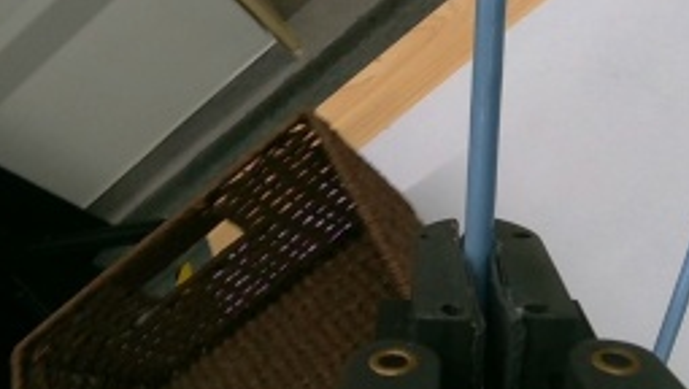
Operator: Estimate how far pixel (452, 158) lies from pixel (198, 187) in the physical scene. (in meters)
Robot: Best guess: 1.22 metres.
Operator: depth of pixel (114, 287)
(in meters)
Robot: The depth is 0.39 metres.
Operator: depth of pixel (344, 41)
(in meters)
Robot: About 1.53 metres from the camera.
Operator: How much farther than pixel (49, 12) is pixel (198, 187) from the camera (meters)?
Robot: 0.28 metres farther.
